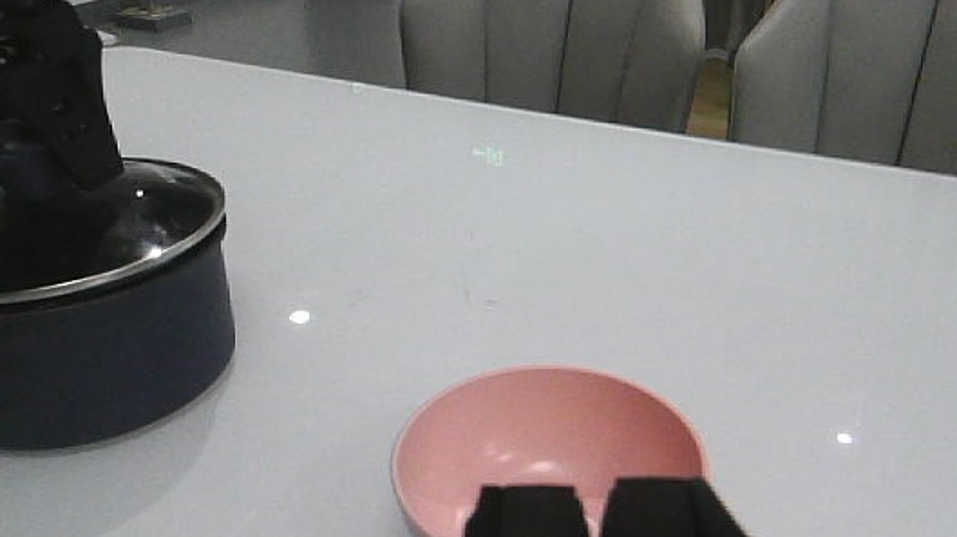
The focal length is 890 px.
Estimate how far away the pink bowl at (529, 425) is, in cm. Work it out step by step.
Actual span ≈ 13.5 cm
Edges: (393, 481), (693, 430)
Span in pixels = √((693 - 393)² + (481 - 430)²) = 304 px
Distance from the camera = focal length × actual span / span in pixels = 890 × 13.5 / 304 = 39.5 cm
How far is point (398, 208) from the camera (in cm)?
73.1
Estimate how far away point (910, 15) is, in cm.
122.3
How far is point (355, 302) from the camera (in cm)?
59.6
